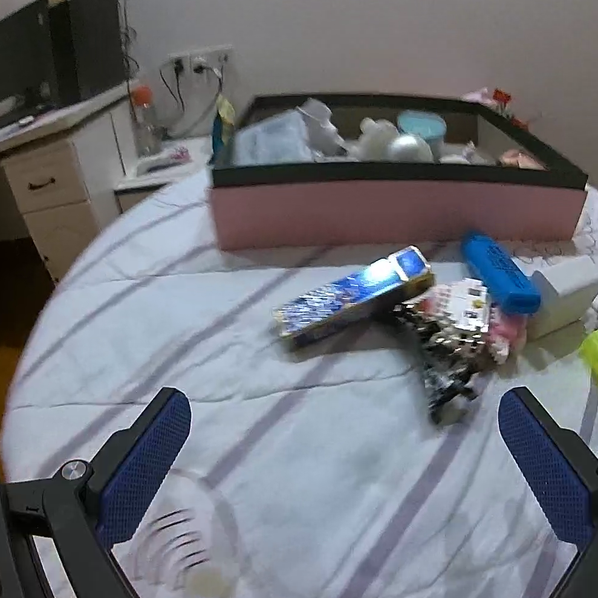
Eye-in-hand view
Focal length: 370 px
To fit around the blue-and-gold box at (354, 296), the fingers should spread 2.3 centimetres.
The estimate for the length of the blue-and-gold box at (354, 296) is 7.9 centimetres.
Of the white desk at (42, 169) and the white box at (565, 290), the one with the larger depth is the white desk.
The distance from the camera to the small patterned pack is 17.1 centimetres.
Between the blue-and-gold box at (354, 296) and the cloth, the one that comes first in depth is the cloth.
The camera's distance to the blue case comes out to 18.3 centimetres.
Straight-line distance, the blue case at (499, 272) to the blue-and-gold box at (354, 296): 7.8 centimetres.
